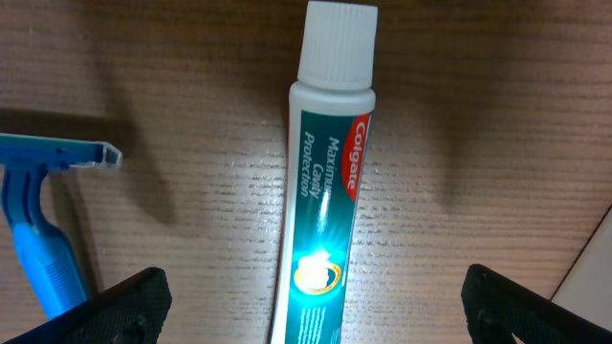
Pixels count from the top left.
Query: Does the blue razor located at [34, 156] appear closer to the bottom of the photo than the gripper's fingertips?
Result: No.
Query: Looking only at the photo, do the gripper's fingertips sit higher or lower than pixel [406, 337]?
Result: Higher.
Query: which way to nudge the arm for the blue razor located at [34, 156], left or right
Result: Left.
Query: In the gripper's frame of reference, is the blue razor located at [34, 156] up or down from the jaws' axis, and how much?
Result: 4.0 cm up.
